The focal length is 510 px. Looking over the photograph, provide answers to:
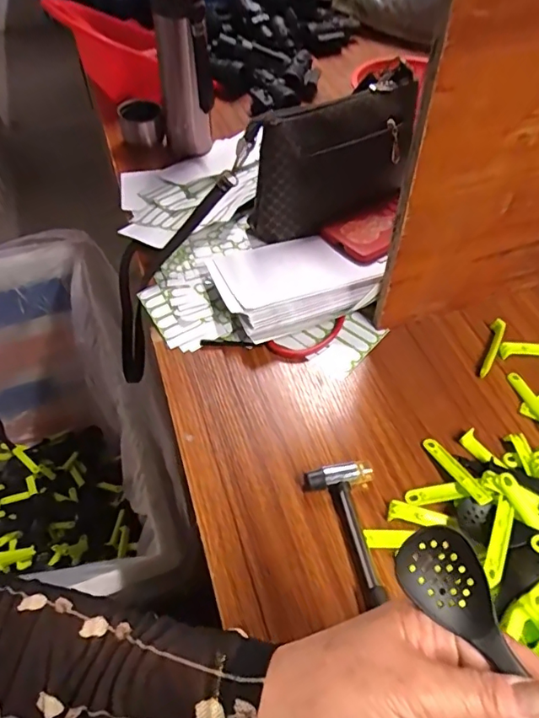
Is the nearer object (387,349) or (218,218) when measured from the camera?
(387,349)

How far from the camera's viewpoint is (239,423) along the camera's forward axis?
19.18 inches

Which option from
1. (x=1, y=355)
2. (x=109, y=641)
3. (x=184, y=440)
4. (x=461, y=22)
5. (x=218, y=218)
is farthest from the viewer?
(x=1, y=355)

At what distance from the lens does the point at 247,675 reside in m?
0.237

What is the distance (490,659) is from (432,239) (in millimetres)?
355

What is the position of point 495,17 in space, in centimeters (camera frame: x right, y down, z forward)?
(15.4, -23.2, 34.7)

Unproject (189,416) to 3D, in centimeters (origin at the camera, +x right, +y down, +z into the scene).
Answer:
(-7.6, 5.5, 48.6)

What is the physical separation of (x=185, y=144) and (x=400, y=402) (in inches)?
20.41

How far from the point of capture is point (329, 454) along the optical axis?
1.530 ft

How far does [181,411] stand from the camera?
487mm

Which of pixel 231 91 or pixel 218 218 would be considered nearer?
pixel 218 218

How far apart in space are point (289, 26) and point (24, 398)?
94.0 cm

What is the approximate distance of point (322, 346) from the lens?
0.545 metres

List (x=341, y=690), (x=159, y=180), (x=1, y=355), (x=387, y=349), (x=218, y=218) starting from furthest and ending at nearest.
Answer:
(x=1, y=355)
(x=159, y=180)
(x=218, y=218)
(x=387, y=349)
(x=341, y=690)

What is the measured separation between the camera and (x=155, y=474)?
64.3 centimetres

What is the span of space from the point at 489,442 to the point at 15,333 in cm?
93.4

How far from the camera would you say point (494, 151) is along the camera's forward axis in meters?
0.431

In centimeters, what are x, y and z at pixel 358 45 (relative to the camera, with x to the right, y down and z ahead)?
(17.8, -63.0, 103.2)

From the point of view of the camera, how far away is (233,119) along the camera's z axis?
800 millimetres

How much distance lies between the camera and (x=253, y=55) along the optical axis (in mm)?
882

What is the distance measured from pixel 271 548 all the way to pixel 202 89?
60.5 cm

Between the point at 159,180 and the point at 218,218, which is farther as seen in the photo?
the point at 159,180

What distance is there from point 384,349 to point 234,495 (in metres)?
0.226
